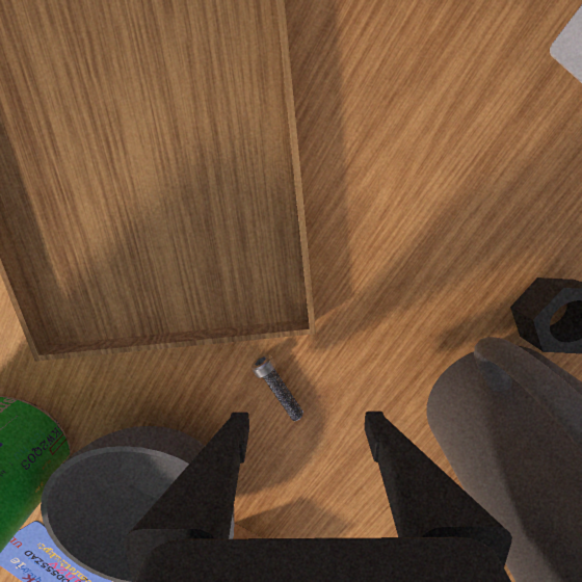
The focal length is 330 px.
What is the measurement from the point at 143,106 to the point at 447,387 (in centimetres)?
19.4

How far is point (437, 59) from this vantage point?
13.3 cm

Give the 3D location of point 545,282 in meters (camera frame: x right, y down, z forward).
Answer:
(0.121, -0.004, 0.156)

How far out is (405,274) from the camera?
0.161 metres

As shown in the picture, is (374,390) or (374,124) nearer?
(374,124)

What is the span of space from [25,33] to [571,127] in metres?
0.227

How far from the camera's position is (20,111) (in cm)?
13.7

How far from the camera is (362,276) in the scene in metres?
0.162

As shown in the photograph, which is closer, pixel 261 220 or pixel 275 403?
pixel 261 220

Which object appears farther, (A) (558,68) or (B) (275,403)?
(B) (275,403)

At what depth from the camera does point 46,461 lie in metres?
0.173

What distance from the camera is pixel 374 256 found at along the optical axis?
0.159 metres

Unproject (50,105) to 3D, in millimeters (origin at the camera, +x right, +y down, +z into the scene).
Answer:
(-101, -78, 137)

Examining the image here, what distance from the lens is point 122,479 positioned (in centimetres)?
19.7

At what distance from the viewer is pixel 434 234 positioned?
15.5cm

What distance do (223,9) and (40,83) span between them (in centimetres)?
8.1

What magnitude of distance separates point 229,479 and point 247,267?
0.089 metres
